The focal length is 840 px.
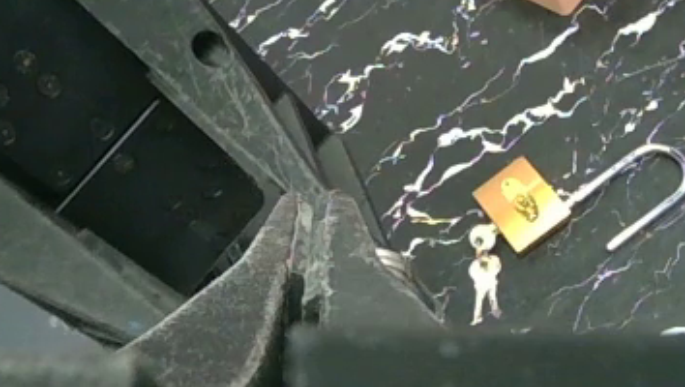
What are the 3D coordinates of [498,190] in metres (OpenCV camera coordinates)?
(0.111, -0.003, 0.597)

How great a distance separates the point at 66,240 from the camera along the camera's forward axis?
18.9 cm

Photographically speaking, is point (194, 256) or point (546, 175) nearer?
point (194, 256)

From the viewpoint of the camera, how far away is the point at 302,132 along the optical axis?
0.23 meters

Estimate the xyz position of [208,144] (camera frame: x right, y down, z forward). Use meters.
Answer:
(-0.035, -0.013, 0.219)

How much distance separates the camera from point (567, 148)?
0.59m

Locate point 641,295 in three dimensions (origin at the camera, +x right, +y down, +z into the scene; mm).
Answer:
(188, 63, 532)

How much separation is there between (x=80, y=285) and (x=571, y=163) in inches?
17.94

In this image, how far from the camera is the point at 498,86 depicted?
637 millimetres

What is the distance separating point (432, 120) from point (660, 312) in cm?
22.1

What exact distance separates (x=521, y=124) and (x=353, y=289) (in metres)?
0.54

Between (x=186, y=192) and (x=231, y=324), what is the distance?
12.5 centimetres

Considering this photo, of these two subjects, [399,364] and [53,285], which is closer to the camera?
[399,364]

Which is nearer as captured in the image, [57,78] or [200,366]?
[200,366]

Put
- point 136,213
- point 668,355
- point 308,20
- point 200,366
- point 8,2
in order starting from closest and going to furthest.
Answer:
1. point 668,355
2. point 200,366
3. point 8,2
4. point 136,213
5. point 308,20

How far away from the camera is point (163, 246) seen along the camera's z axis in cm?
21.0

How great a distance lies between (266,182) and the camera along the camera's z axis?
19.5cm

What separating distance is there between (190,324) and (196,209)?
0.406ft

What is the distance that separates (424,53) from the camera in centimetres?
67.9

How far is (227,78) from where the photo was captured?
0.19 meters

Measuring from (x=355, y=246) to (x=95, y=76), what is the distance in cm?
10.7

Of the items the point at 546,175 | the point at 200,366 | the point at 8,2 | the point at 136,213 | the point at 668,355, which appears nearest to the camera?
the point at 668,355

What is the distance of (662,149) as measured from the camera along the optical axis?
562 millimetres
